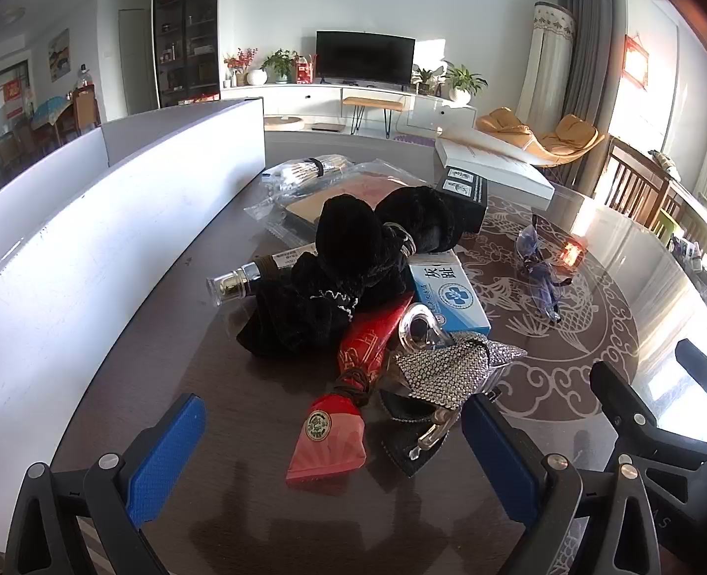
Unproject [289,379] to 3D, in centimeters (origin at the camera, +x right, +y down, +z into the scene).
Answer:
(-3.6, 5.2, 16.4)

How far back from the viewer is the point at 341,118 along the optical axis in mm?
2510

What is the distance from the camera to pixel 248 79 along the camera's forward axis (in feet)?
7.683

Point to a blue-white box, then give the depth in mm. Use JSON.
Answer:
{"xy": [448, 292], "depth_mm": 192}

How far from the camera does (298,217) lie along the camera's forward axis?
10.51 inches

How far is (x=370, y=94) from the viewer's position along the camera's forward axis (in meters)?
2.346

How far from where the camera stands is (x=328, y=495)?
0.119m

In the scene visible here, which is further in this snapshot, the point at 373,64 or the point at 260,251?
the point at 373,64

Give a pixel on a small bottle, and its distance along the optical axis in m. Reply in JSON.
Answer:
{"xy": [235, 285], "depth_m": 0.186}

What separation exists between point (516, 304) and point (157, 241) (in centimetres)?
29.4

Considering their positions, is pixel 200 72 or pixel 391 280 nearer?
pixel 391 280

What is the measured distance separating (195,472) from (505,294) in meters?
0.256

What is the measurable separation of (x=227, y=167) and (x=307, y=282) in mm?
199

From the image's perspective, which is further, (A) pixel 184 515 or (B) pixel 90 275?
(B) pixel 90 275

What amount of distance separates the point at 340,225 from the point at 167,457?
0.124 meters

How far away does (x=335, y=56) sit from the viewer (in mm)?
2228

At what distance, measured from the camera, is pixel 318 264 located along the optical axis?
16.3cm

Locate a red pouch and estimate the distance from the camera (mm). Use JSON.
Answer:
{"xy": [334, 426], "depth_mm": 127}

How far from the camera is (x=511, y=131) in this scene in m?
1.588

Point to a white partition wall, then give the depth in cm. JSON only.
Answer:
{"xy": [92, 243], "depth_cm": 13.0}

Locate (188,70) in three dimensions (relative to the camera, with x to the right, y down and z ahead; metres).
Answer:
(-1.639, -2.311, 2.229)
